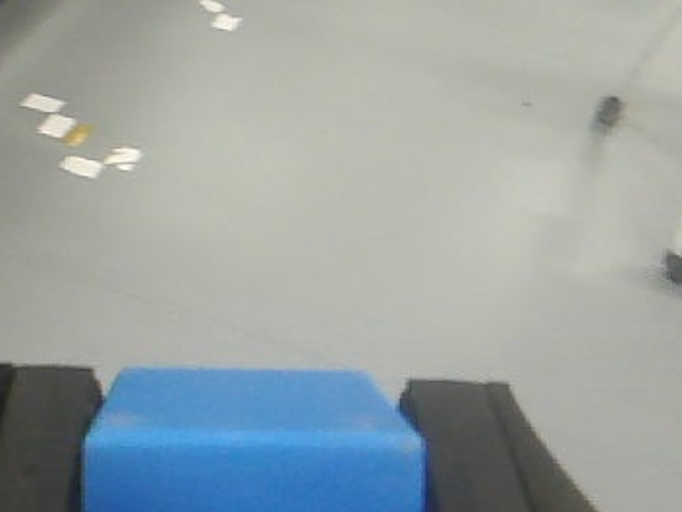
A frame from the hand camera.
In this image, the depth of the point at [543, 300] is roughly 65.4 in.
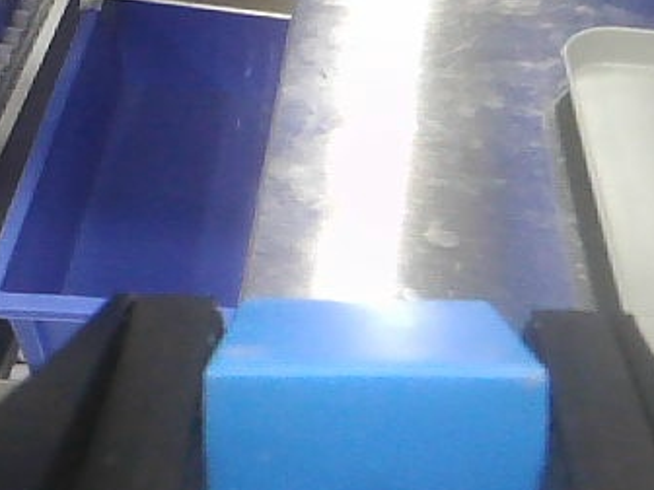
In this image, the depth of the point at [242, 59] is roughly 50.6 in.
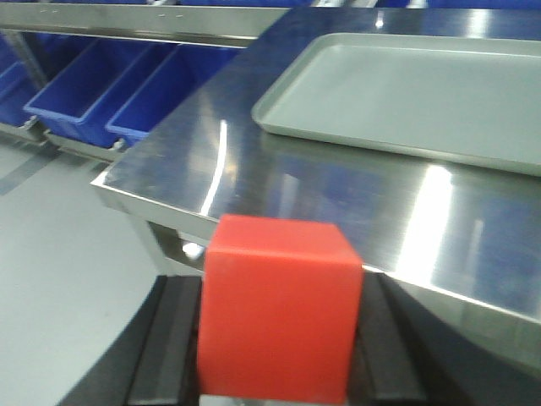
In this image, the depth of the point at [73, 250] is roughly 60.6 in.
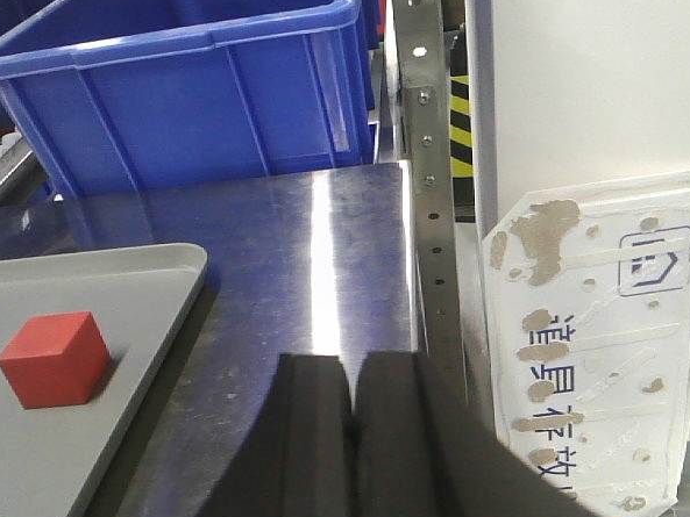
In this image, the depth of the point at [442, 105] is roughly 25.6 in.
